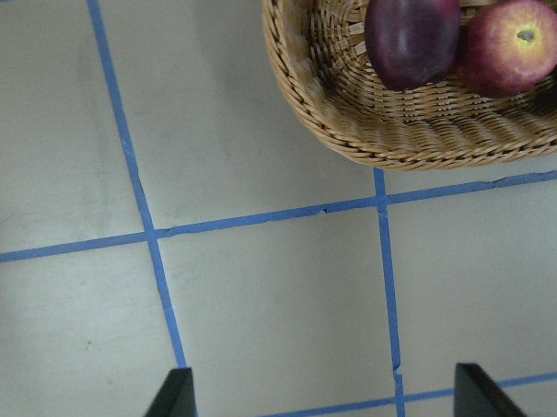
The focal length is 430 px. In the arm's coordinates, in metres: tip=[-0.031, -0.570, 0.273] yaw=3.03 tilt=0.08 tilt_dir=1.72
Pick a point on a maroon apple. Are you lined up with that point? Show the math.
Maroon apple: at (410, 34)
Going straight down, the gripper lands at: (296, 226)
Error right in the image: about 0.085 m
Error up in the image: about 0.163 m
Image right, in the arm's axes = (cos(yaw), sin(yaw)) = (cos(3.03), sin(3.03)) = (-0.994, 0.111)
Image up, in the arm's axes = (-sin(yaw), cos(yaw)) = (-0.111, -0.994)
Move = error right * image right + error up * image up = 0.085 * (-0.994, 0.111) + 0.163 * (-0.111, -0.994) = (-0.103, -0.153) m
New position = tip + move = (-0.031, -0.570) + (-0.103, -0.153) = (-0.134, -0.723) m
Length of the move = sqrt((-0.103)^2 + (-0.153)^2) = 0.184 m
Lined up (within 0.02 m)? 0.184 >= 0.02, so no
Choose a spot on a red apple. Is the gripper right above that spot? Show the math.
Red apple: at (512, 48)
Going straight down, the gripper lands at: (296, 226)
Error right in the image: about 0.160 m
Error up in the image: about 0.150 m
Image right, in the arm's axes = (cos(yaw), sin(yaw)) = (cos(3.03), sin(3.03)) = (-0.994, 0.111)
Image up, in the arm's axes = (-sin(yaw), cos(yaw)) = (-0.111, -0.994)
Move = error right * image right + error up * image up = 0.160 * (-0.994, 0.111) + 0.150 * (-0.111, -0.994) = (-0.176, -0.131) m
New position = tip + move = (-0.031, -0.570) + (-0.176, -0.131) = (-0.207, -0.701) m
Length of the move = sqrt((-0.176)^2 + (-0.131)^2) = 0.219 m
Lined up (within 0.02 m)? 0.219 >= 0.02, so no
